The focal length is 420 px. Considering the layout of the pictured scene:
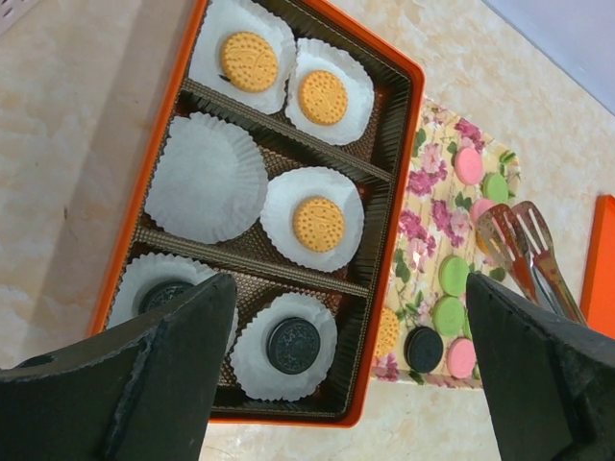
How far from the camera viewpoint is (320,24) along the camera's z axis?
344 mm

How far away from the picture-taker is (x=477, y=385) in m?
0.458

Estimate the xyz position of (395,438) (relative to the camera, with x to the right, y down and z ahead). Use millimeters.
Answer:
(90, 212, 414)

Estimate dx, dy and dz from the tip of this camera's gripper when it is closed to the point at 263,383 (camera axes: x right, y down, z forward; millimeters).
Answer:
(-48, 100, 179)

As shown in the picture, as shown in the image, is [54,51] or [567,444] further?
[54,51]

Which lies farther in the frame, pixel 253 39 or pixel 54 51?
pixel 253 39

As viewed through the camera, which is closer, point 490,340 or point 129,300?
point 490,340

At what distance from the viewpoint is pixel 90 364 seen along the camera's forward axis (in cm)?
7.5

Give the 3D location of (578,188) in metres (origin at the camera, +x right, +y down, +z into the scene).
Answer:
(0.429, -0.066, 0.613)

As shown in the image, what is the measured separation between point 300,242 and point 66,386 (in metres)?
0.296

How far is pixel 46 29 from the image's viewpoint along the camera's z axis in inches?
11.41

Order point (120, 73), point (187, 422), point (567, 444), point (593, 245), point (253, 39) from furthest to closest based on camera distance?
point (593, 245) > point (253, 39) > point (120, 73) > point (187, 422) > point (567, 444)

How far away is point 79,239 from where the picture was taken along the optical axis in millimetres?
293

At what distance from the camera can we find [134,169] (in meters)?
0.311

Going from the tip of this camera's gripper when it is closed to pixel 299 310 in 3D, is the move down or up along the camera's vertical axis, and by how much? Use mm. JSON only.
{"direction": "down", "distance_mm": 48}

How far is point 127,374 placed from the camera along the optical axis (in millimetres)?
83

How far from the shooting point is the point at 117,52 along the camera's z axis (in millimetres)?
309

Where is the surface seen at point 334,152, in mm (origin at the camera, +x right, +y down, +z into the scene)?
(23, -64, 340)

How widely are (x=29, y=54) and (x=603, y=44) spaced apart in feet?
2.246

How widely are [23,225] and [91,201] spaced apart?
1.60 inches

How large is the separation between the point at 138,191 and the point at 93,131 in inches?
2.89

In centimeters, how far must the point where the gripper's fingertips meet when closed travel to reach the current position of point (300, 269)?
20.9

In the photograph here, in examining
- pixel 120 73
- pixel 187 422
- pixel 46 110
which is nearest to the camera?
pixel 187 422

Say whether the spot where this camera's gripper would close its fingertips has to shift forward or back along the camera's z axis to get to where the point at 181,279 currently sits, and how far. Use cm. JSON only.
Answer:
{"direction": "forward", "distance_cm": 15.9}

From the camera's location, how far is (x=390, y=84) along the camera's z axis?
397mm

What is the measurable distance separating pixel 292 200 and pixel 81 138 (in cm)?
15.9

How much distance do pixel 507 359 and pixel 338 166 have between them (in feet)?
0.882
